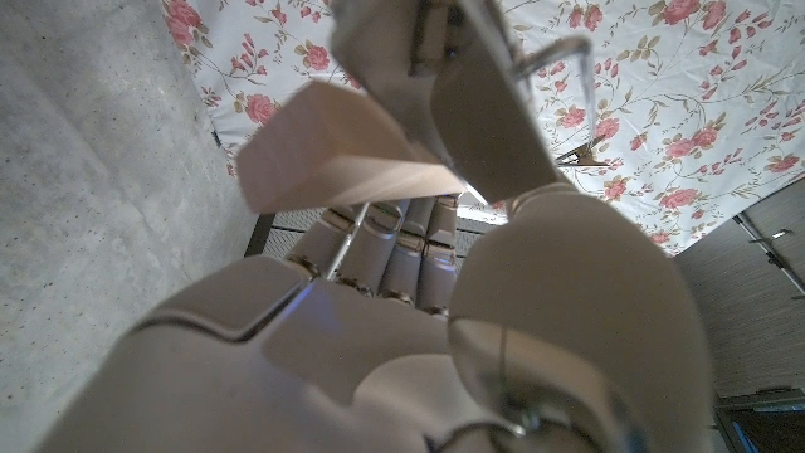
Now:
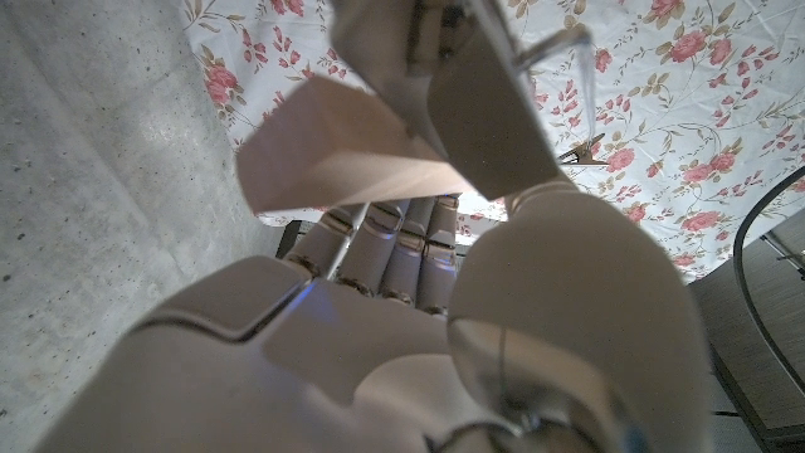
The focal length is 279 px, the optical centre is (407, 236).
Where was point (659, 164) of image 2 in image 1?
[643, 136]
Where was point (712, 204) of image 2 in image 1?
[691, 181]
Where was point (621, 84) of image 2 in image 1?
[611, 47]
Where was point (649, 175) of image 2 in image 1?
[632, 148]
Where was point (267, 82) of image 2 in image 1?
[234, 22]
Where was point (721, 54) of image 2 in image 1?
[714, 18]
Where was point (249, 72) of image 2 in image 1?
[213, 9]
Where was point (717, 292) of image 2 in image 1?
[689, 272]
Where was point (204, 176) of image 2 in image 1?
[173, 128]
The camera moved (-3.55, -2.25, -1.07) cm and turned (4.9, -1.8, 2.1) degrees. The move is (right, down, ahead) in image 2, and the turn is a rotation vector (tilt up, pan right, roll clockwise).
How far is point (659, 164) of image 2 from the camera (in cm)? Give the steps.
In image 1: (643, 136)
Lens distortion: small, but non-square pixels can throw off triangulation
Depth by eye ≈ 69.1 cm
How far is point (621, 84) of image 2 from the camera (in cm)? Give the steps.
In image 1: (611, 47)
Lens distortion: small, but non-square pixels can throw off triangulation
Depth by eye ≈ 57.1 cm
